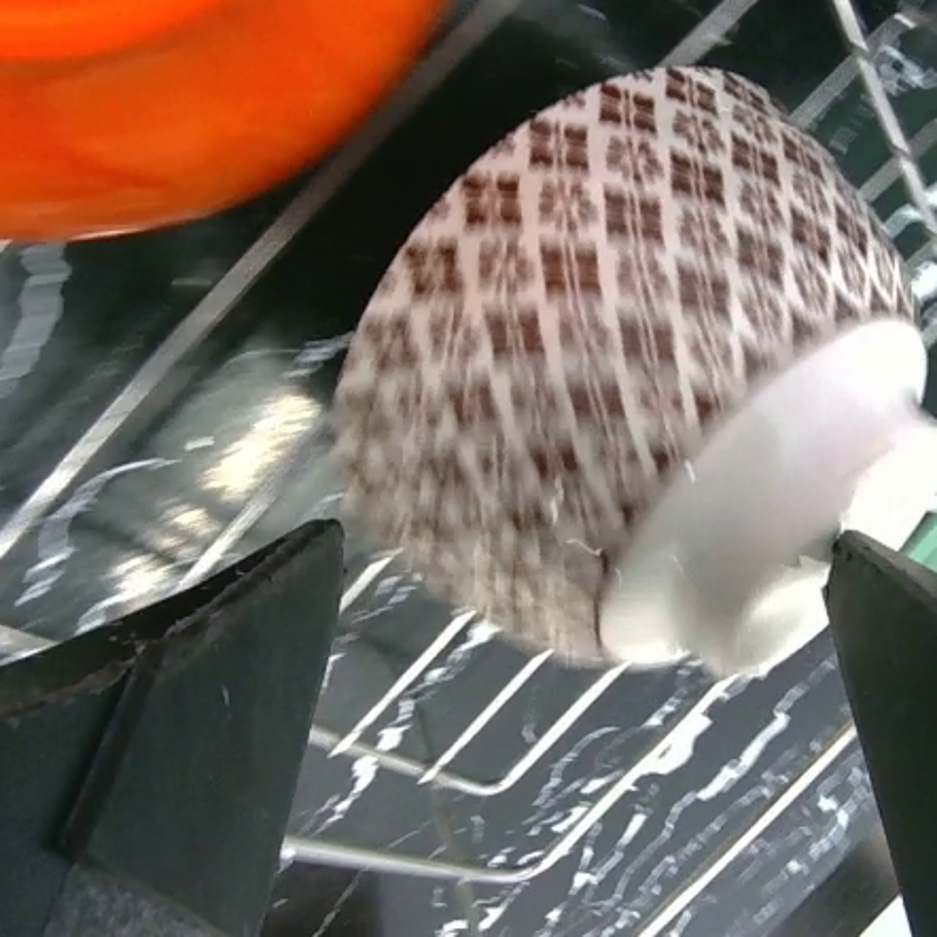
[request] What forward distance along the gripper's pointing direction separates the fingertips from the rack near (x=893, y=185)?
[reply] 12.2 cm
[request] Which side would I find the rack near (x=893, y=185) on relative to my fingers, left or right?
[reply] right
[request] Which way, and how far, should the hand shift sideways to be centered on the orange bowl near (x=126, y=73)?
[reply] left 3.7 cm
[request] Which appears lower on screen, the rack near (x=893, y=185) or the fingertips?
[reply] the fingertips
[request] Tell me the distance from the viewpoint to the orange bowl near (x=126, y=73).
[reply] 6.9 cm
